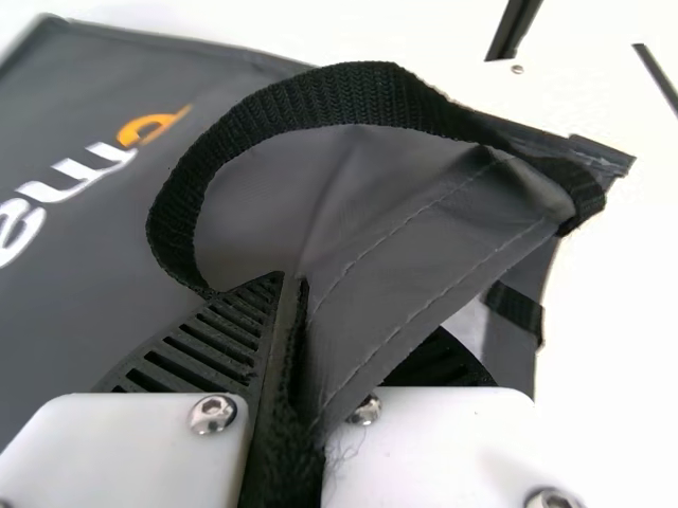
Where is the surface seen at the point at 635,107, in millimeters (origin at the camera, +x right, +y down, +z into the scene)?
(341, -162, 471)

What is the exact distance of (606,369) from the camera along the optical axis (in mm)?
350

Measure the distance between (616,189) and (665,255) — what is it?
0.08m

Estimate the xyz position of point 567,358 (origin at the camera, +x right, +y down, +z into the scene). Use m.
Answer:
(0.197, 0.096, 0.354)

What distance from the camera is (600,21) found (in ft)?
1.69

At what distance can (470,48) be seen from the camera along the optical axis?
1.563ft

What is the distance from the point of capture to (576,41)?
1.667 feet

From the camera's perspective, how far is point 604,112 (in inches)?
18.42

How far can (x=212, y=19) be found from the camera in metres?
0.40

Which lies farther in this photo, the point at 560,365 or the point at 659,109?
the point at 659,109

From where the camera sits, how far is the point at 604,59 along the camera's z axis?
50.2 centimetres

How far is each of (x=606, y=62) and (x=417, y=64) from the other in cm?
23.5

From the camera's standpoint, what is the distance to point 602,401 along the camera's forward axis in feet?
1.12

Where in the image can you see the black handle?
(307, 101)

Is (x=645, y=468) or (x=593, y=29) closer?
(x=645, y=468)

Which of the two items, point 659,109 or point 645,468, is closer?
point 645,468

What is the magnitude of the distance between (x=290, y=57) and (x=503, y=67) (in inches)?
10.08

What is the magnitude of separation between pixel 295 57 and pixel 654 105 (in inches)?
16.35
